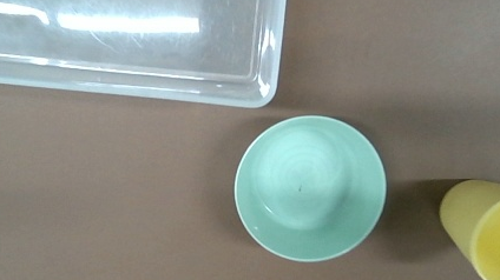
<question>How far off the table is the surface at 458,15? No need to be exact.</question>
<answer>It's 0 centimetres up.</answer>
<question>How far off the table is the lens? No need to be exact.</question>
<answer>The camera is at 39 centimetres.</answer>
